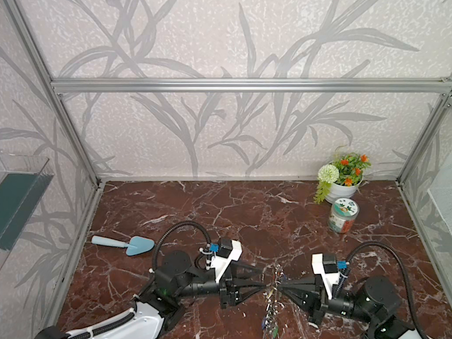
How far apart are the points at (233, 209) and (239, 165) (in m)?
0.190
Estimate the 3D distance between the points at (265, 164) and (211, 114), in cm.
29.4
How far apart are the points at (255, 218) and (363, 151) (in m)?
0.478
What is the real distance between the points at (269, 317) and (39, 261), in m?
0.689
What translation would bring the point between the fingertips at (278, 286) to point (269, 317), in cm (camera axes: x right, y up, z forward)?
-1.7, -8.0, 3.6
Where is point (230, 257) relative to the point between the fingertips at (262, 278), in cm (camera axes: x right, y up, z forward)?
-7.1, 5.7, -6.3
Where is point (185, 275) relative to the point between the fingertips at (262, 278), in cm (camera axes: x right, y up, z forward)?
-15.8, 2.6, -8.9
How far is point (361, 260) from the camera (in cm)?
101.7
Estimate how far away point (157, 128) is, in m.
1.114
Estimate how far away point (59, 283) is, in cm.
101.4
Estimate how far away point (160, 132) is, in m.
1.127
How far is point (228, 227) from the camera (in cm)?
110.2
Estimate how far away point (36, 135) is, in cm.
93.8
